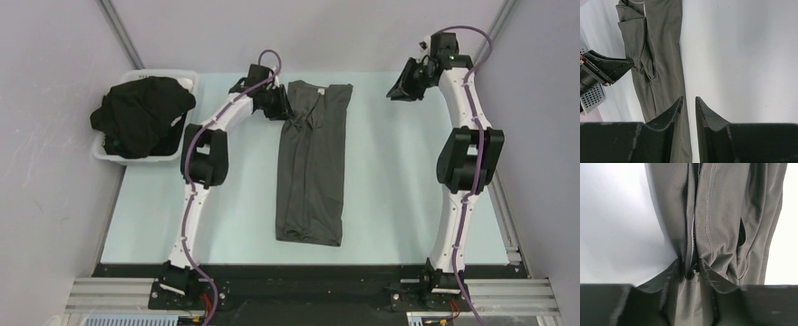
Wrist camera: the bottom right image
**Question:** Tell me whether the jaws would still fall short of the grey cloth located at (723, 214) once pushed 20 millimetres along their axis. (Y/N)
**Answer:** Y

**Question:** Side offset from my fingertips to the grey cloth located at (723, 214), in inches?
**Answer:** 1.5 inches right

